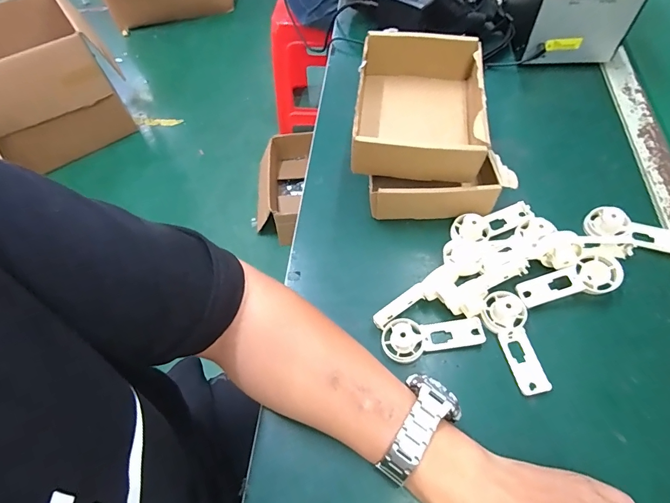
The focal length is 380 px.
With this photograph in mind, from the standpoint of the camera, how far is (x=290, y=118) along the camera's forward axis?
4.622 feet

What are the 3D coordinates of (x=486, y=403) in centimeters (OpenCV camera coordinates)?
(13.2, 13.3, 33.2)

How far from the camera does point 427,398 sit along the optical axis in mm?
289

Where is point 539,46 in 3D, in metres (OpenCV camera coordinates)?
(0.284, -0.285, 0.526)

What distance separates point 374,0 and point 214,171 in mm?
1052

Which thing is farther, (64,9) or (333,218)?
(64,9)

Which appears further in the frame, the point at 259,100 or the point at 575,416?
the point at 259,100

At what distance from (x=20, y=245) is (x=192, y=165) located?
4.589 feet

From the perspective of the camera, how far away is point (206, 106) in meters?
1.661

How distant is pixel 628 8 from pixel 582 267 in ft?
1.207

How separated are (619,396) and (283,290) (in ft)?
1.005

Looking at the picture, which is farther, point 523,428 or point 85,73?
point 85,73

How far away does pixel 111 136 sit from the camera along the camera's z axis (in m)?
1.511

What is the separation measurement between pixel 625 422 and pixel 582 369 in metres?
0.048

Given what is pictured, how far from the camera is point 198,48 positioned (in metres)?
1.919

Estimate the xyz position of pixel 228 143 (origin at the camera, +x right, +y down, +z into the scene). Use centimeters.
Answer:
(-43.0, -43.4, 152.3)

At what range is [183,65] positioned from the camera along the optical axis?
1856 millimetres

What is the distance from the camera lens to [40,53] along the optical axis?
1225 millimetres

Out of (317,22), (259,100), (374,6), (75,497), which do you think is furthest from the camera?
(259,100)

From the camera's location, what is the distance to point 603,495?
0.860ft

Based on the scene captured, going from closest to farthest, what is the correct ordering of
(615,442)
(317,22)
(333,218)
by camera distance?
(615,442)
(333,218)
(317,22)

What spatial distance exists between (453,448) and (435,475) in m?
0.023

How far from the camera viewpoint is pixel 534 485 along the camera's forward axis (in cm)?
26.6
